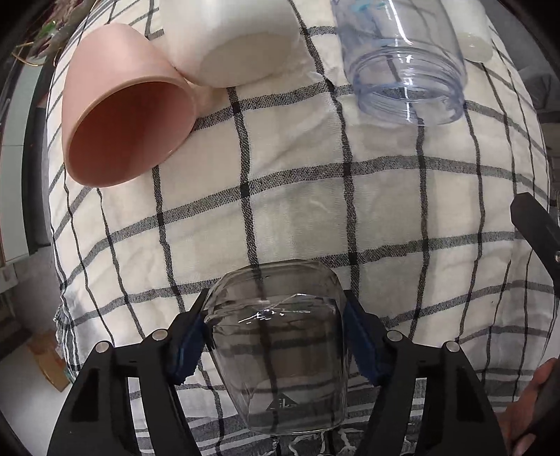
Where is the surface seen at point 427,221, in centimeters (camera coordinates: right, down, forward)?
(9.2, -0.5, 11.2)

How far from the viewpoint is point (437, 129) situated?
101 mm

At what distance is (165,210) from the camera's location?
0.402 ft

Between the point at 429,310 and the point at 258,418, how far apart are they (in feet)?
0.44

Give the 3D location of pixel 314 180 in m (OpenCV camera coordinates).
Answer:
(0.019, -0.025, 0.113)

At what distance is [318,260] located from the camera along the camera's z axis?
0.12 metres

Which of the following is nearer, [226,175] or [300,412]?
[300,412]

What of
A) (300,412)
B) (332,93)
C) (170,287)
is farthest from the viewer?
(170,287)

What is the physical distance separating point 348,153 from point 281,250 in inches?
2.57

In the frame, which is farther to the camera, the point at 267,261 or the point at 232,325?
the point at 267,261

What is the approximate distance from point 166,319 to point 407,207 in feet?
0.60

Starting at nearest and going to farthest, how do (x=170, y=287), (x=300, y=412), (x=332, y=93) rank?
(x=300, y=412)
(x=332, y=93)
(x=170, y=287)

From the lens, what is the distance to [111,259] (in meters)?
0.13

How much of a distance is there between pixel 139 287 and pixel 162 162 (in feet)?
0.30

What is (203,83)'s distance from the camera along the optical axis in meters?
0.09

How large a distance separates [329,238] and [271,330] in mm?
63

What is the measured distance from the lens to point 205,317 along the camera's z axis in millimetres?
81

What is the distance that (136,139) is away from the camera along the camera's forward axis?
0.331ft

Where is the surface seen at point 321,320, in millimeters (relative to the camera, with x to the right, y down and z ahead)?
(16, 35, 76)

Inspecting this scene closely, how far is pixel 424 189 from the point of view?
4.28 inches

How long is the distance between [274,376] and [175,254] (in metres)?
0.10

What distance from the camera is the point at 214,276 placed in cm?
12.7
